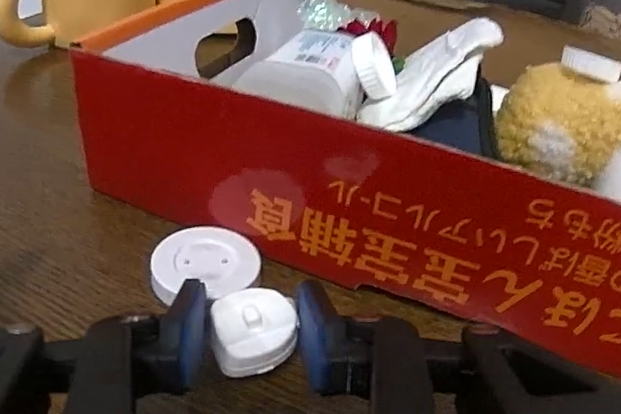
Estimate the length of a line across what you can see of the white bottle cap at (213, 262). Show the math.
Physical size ≈ 4.1 cm
Opposite edges: (150, 269), (260, 257)
Apparent size = √((260 − 150)² + (269 − 257)²) = 111 px
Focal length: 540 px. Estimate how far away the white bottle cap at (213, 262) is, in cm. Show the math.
Depth = focal length × physical size / apparent size = 540 × 4.1 / 111 = 19.9 cm
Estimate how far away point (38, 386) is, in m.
0.080
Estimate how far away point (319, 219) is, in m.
0.188
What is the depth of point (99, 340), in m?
0.085
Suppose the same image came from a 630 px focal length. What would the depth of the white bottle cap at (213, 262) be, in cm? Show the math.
Depth = focal length × physical size / apparent size = 630 × 4.1 / 111 = 23.3 cm
